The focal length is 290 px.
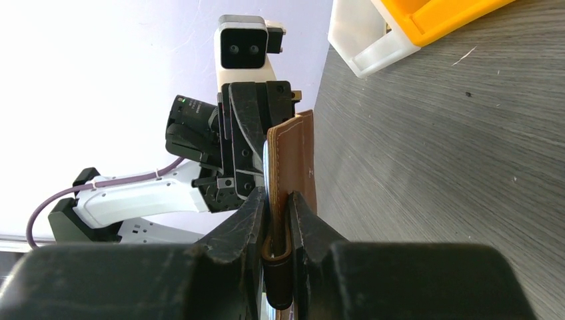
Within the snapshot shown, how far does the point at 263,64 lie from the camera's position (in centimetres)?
27.6

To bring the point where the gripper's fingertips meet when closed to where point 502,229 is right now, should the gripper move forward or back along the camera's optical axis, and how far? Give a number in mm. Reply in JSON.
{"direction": "forward", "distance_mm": 36}

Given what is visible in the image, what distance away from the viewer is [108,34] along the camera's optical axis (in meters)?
0.634

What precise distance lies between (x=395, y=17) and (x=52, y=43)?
2.398 ft

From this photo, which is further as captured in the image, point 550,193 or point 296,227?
point 550,193

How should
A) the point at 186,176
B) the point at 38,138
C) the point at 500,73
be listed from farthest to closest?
1. the point at 38,138
2. the point at 186,176
3. the point at 500,73

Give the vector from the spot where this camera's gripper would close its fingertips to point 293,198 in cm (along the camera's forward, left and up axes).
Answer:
(-2.7, -0.7, 0.1)

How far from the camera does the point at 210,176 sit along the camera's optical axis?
1.229 feet

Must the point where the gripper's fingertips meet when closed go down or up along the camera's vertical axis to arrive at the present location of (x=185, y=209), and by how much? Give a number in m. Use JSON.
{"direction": "down", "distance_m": 0.050}

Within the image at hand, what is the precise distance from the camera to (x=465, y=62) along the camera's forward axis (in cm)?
23.5

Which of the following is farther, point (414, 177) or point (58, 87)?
point (58, 87)

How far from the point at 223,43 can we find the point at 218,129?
10.1 cm

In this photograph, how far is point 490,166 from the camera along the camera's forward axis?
0.654ft

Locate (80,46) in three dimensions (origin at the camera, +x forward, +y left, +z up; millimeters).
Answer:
(637, 456, 256)

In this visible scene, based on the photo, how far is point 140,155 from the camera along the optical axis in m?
0.754

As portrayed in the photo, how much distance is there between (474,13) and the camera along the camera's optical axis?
19.3cm

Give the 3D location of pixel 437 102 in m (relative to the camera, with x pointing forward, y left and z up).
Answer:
(0.263, -0.141, 0.054)

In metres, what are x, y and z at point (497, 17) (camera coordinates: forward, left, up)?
(0.211, -0.158, 0.106)

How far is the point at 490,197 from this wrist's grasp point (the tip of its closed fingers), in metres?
0.153

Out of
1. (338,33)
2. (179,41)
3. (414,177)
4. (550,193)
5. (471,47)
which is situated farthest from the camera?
(179,41)

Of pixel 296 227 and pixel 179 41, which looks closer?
pixel 296 227

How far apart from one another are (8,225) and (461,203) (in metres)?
1.078

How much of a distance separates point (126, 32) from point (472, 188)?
2.358 ft

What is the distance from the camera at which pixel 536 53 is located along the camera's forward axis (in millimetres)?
180

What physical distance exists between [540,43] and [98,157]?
85.9 centimetres

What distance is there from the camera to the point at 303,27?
26.47 inches

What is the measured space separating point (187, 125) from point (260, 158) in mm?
140
